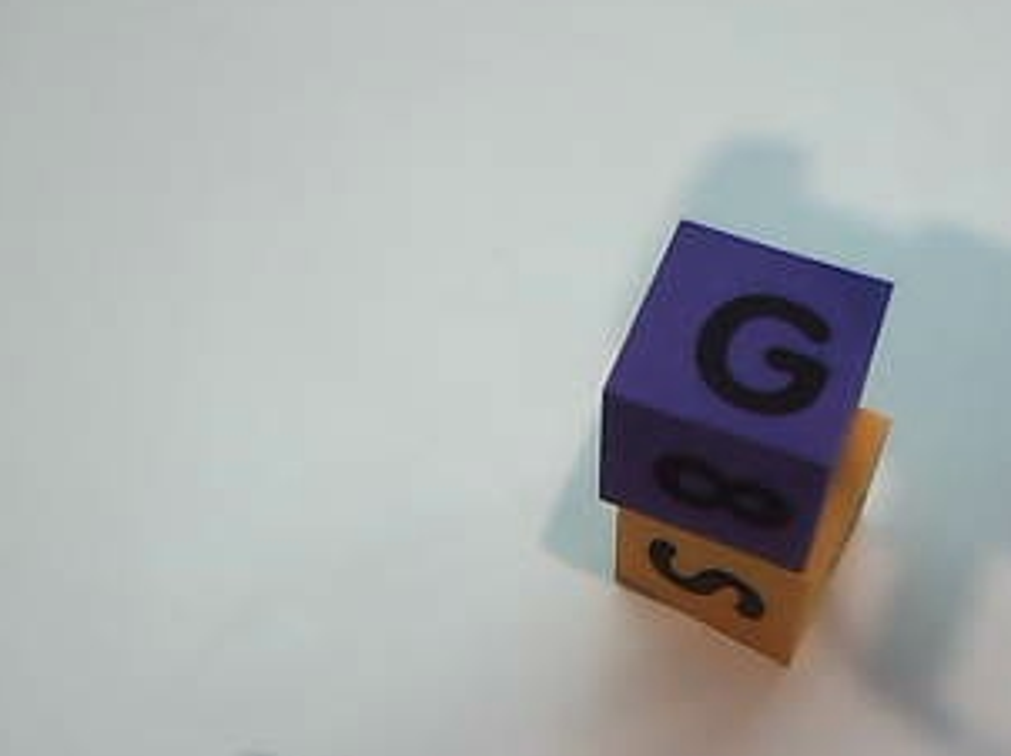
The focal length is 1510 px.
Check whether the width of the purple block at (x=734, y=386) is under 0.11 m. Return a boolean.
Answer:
true
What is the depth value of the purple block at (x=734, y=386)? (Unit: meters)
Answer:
0.327 m
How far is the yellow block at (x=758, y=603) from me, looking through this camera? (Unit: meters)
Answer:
0.374 m
